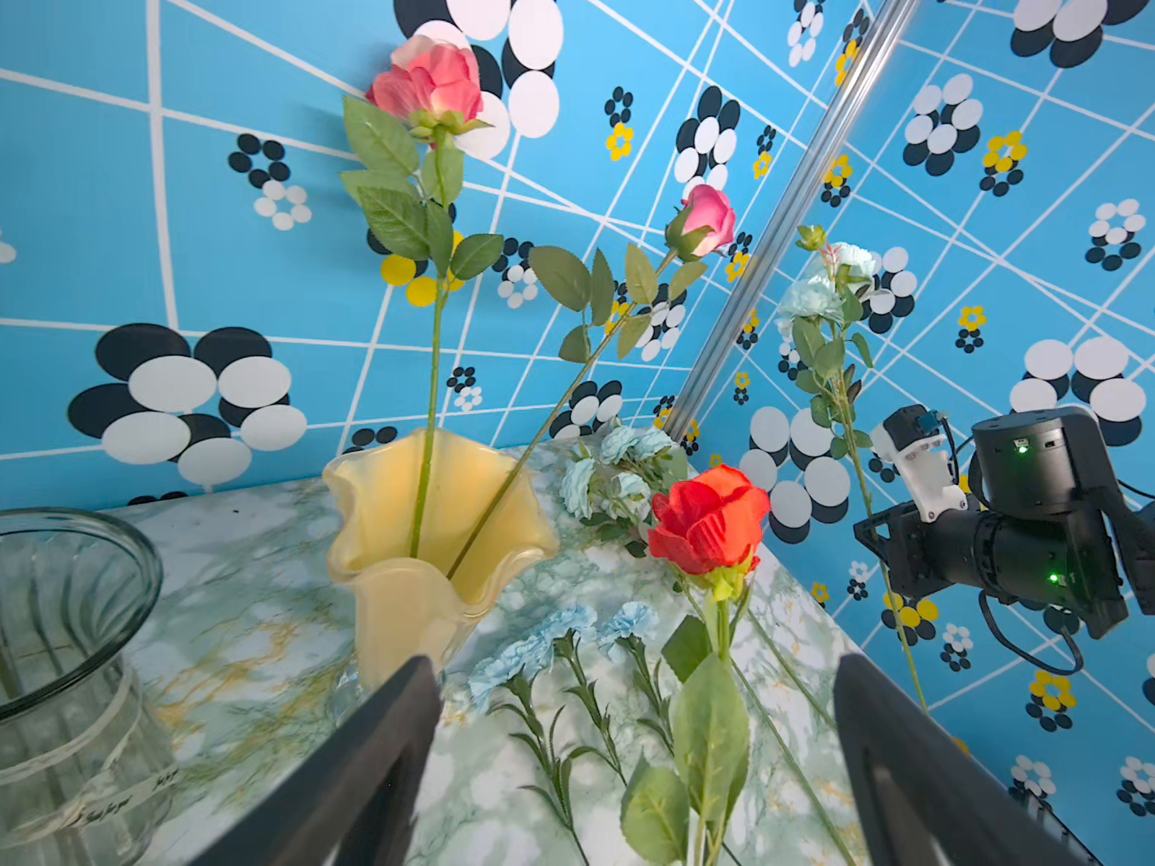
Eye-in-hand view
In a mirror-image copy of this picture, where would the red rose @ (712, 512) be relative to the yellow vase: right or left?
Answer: Left
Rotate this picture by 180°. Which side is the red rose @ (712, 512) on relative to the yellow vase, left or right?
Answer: Left
